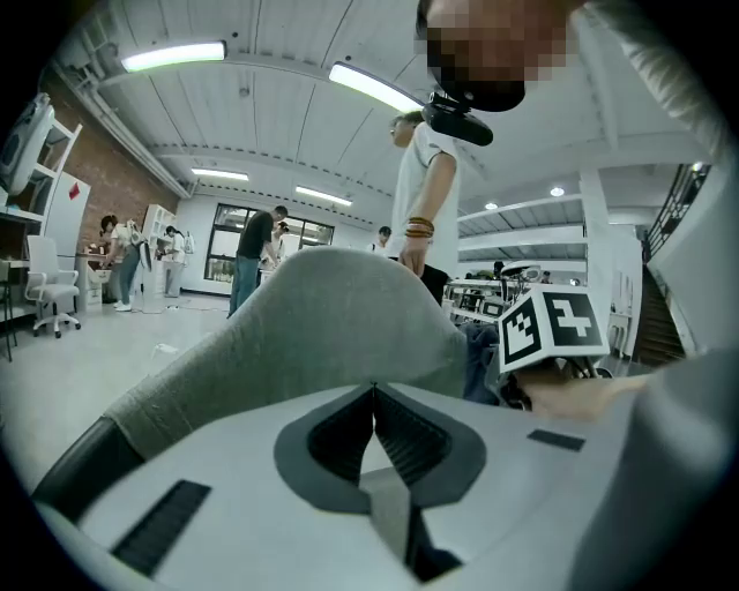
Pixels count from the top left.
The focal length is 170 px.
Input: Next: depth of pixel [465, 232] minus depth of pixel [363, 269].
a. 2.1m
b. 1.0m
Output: a. 2.1m
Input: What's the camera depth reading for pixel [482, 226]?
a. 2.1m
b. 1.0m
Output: a. 2.1m
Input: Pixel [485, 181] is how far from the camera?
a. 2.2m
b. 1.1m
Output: a. 2.2m
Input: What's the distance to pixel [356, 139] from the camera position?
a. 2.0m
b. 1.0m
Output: a. 2.0m
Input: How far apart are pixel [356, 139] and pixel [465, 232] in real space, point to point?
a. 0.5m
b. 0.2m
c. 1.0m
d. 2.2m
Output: d. 2.2m
